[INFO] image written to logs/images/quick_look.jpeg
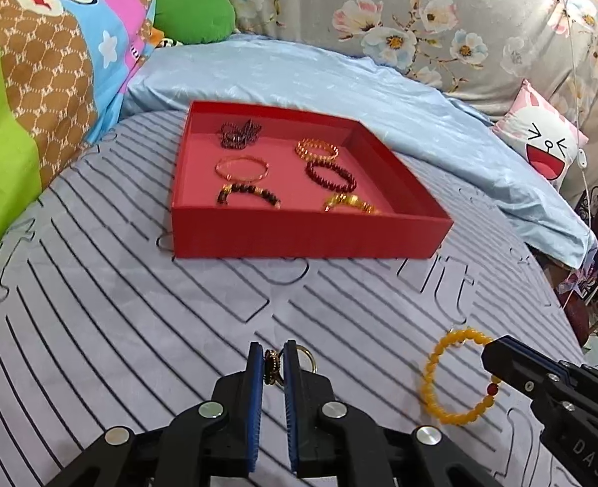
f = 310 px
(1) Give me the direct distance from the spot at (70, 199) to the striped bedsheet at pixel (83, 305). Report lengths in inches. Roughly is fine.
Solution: approx. 5 inches
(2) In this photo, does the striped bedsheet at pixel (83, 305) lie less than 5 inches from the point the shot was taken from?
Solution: no
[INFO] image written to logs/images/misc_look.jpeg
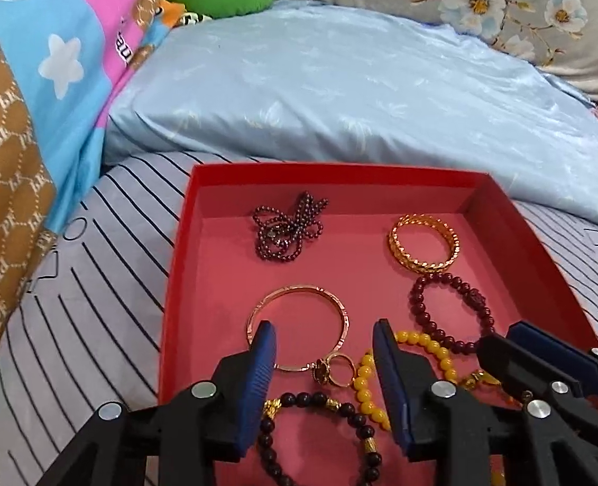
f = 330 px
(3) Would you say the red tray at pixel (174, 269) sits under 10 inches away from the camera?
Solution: yes
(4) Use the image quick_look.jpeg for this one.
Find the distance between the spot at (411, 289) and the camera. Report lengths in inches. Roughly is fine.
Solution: approx. 10 inches
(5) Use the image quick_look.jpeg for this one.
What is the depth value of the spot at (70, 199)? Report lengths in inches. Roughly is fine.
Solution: approx. 9 inches
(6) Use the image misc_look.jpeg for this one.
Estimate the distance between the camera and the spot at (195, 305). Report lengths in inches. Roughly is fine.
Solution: approx. 7 inches
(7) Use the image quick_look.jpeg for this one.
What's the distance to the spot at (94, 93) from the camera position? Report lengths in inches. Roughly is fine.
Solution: approx. 12 inches
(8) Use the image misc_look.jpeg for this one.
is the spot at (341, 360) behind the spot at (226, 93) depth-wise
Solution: no
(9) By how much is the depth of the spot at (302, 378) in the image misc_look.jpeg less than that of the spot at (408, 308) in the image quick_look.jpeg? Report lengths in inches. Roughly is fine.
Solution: 3 inches
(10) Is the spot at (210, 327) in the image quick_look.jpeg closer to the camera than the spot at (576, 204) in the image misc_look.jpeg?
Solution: yes
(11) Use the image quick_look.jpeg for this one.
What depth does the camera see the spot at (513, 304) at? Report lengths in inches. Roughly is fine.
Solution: approx. 11 inches
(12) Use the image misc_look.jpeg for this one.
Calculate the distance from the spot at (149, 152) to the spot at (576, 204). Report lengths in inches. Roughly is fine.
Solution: approx. 20 inches
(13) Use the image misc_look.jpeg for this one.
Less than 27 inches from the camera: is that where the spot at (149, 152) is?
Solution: yes
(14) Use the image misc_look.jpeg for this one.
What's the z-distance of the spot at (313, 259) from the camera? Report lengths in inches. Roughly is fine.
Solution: approx. 9 inches
